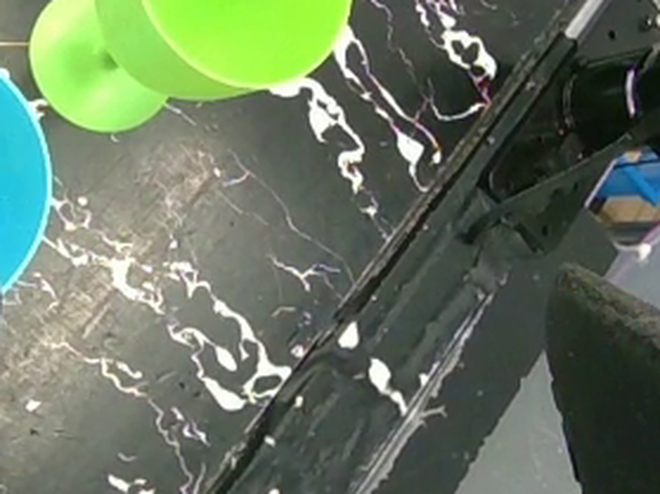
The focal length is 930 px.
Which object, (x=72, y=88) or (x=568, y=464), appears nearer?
(x=72, y=88)

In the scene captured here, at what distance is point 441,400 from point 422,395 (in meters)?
0.013

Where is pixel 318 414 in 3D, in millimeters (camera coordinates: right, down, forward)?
(-7, 90, 512)

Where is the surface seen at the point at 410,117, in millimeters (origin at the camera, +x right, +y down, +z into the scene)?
(47, -76, 542)

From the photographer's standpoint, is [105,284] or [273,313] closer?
[105,284]

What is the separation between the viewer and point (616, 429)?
0.121 meters

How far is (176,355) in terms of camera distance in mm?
469

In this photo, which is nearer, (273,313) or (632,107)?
(273,313)

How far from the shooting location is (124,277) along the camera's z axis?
45.4cm

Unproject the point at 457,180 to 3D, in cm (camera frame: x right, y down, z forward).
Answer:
(7.6, -4.0, 55.8)

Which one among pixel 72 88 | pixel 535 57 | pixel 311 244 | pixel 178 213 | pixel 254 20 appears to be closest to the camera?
pixel 254 20

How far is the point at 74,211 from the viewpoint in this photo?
17.37 inches

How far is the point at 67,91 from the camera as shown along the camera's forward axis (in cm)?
43.4

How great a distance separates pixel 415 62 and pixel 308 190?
106mm

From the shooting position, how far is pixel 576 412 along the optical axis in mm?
137

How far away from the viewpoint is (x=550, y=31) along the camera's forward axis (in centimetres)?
59.9

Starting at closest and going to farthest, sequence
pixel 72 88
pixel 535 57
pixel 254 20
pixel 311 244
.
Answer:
pixel 254 20 < pixel 72 88 < pixel 311 244 < pixel 535 57

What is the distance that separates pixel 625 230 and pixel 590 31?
0.439 ft

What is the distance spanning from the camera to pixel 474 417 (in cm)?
56.4

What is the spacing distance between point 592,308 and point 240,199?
369mm

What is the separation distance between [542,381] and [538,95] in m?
0.179

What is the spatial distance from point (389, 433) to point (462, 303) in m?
0.088

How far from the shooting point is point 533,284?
0.588 metres
